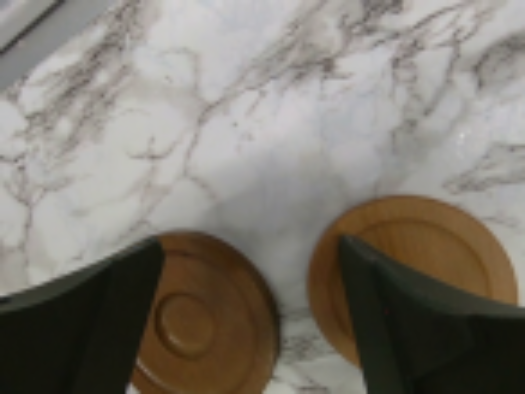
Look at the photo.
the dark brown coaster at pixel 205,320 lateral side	Left
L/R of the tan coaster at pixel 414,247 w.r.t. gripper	Right
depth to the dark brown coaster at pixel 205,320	7.2 inches
